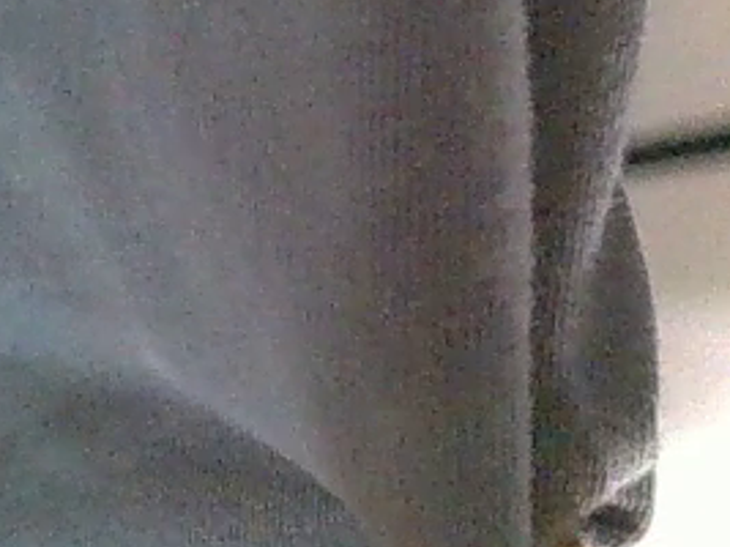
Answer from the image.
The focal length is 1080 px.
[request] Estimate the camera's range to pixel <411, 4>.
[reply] 3.5 inches
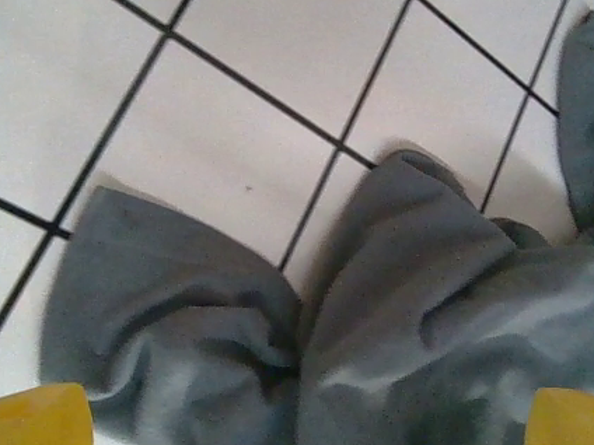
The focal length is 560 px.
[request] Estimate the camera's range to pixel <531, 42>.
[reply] 13.4 inches
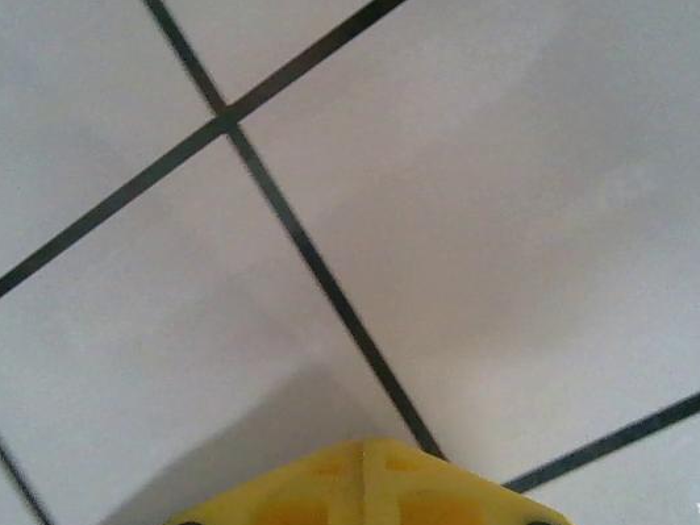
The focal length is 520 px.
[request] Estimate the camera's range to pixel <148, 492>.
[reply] 5.0 inches
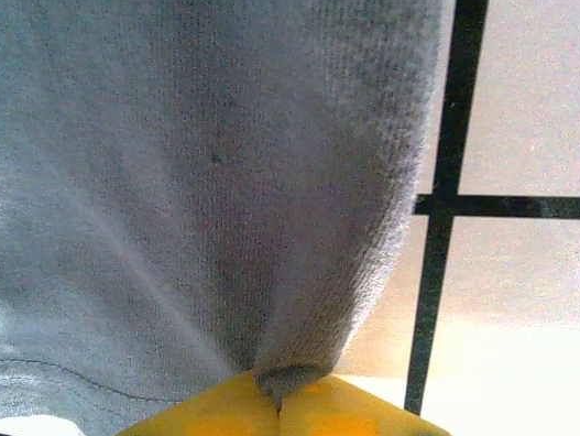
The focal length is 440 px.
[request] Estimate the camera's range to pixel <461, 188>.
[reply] 2.8 inches
